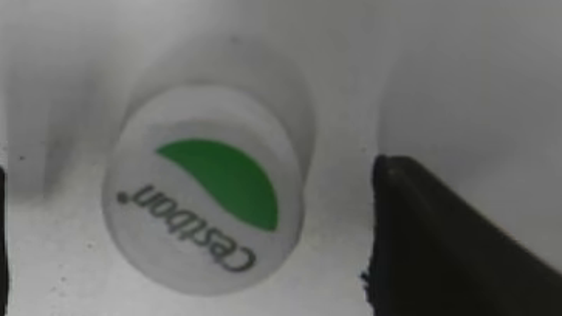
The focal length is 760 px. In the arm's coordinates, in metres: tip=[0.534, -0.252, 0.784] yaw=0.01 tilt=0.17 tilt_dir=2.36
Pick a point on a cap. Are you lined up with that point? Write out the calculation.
Cap: at (203, 185)
Going straight down, the gripper lands at: (189, 221)
Offset right in the image: about 0.002 m
Offset up in the image: about 0.011 m
Image right, in the arm's axes = (cos(yaw), sin(yaw)) = (cos(0.01), sin(0.01)) = (1.000, 0.010)
Image up, in the arm's axes = (-sin(yaw), cos(yaw)) = (-0.010, 1.000)
Move = offset right * image right + offset up * image up = 0.002 * (1.000, 0.010) + 0.011 * (-0.010, 1.000) = (0.002, 0.011) m
New position = tip + move = (0.534, -0.252) + (0.002, 0.011) = (0.536, -0.241) m
Length of the move = sqrt(0.002^2 + 0.011^2) = 0.011 m
Lined up (within 0.02 m)? 0.011 < 0.02, so yes
